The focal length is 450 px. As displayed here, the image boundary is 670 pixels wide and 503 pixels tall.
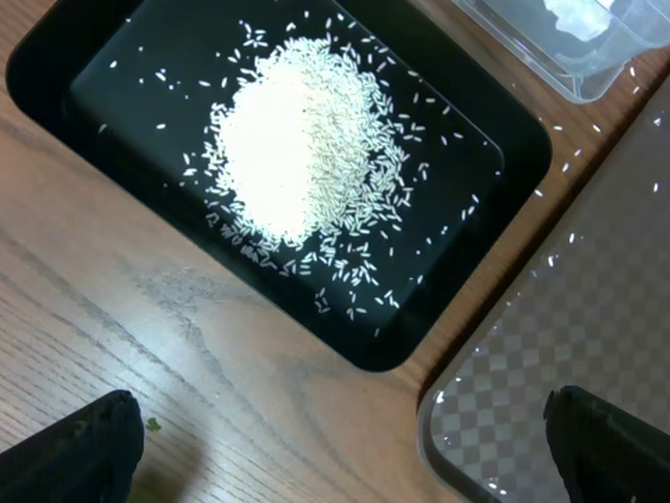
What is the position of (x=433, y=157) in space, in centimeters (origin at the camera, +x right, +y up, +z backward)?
(6.6, 6.3, -30.4)

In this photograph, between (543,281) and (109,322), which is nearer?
(109,322)

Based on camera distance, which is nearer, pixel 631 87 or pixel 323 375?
pixel 323 375

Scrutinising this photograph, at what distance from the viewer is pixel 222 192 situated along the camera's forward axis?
28.5 centimetres

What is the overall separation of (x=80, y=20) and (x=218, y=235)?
0.140 meters

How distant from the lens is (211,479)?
0.292 meters

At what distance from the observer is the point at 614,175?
322mm

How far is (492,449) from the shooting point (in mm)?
314

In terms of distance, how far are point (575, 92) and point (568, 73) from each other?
0.014 meters

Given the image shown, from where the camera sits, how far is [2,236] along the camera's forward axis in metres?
0.271

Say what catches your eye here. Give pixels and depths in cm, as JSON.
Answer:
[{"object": "black tray", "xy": [57, 56], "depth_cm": 25.2}, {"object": "brown tray", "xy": [617, 322], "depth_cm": 32.6}]

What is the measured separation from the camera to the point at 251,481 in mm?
295

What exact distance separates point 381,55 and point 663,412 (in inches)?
13.08

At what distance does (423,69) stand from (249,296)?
0.187 meters

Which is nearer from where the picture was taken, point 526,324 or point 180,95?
point 180,95

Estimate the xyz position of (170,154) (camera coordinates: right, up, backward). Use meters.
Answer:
(-0.101, 0.060, -0.281)

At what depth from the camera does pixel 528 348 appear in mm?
316

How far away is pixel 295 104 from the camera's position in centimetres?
28.6
